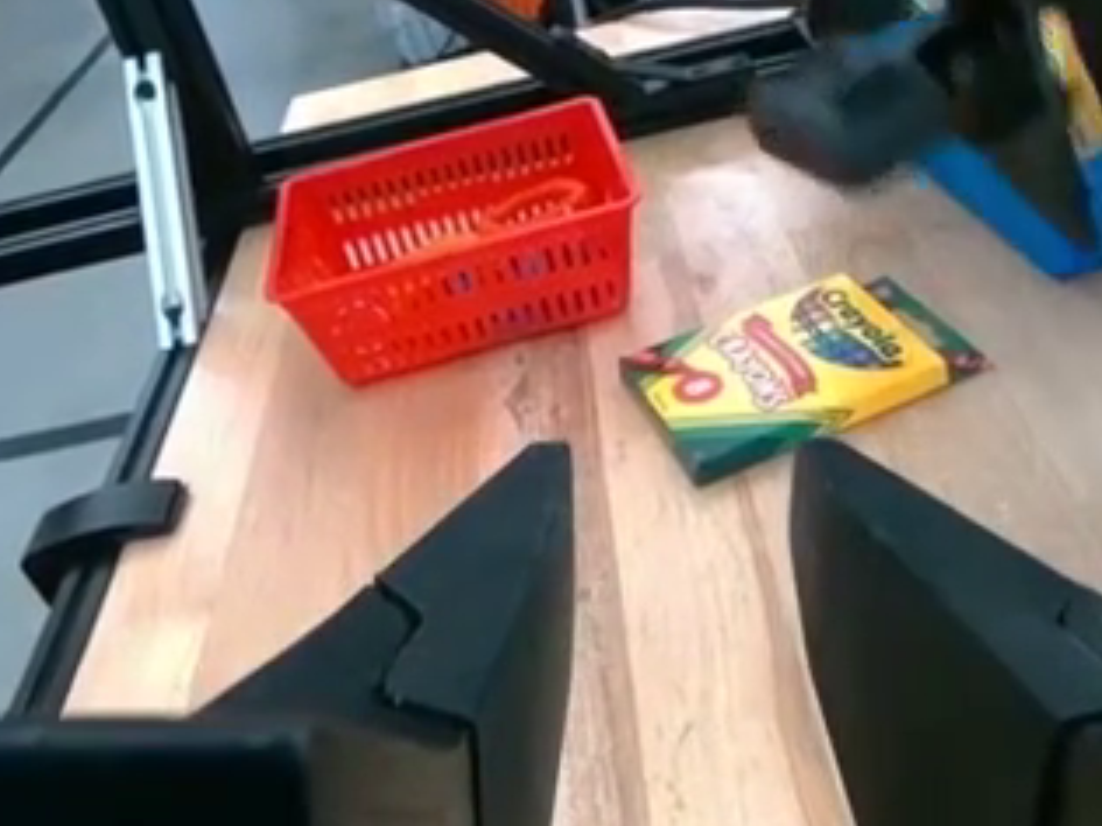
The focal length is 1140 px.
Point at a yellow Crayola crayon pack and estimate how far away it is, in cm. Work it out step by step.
Location: (767, 379)
Edges: (659, 422), (937, 315)
Apparent span = sqrt((937 - 659)^2 + (422 - 315)^2) = 298 px
Real span ≈ 11.5 cm
Depth = focal length * real span / apparent span = 1140 * 11.5 / 298 = 44.0 cm
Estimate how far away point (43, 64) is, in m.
3.465
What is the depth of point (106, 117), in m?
3.108
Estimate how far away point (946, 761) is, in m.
0.072
